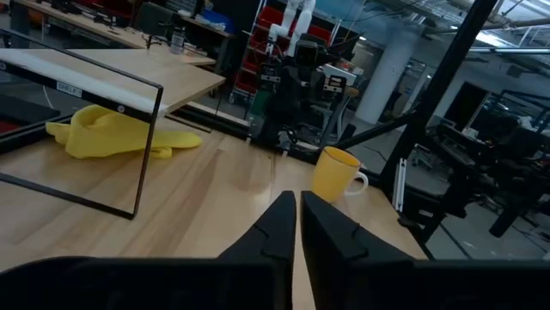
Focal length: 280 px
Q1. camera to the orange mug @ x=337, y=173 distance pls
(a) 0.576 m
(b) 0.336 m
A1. (a) 0.576 m

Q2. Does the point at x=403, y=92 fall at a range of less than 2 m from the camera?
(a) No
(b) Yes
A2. (a) No

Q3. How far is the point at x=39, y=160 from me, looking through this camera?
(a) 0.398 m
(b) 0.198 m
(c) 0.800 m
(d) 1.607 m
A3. (a) 0.398 m

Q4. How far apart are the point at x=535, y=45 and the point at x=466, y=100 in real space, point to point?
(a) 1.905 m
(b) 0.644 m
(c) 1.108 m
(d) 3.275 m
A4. (c) 1.108 m

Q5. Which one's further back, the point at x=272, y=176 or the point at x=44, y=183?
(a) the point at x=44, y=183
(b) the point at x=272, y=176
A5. (b) the point at x=272, y=176

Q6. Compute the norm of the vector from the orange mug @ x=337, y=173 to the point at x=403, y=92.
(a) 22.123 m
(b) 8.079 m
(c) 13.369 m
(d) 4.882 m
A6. (d) 4.882 m

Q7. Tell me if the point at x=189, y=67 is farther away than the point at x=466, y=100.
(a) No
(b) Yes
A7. (a) No

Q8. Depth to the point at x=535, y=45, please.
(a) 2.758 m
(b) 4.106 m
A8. (b) 4.106 m

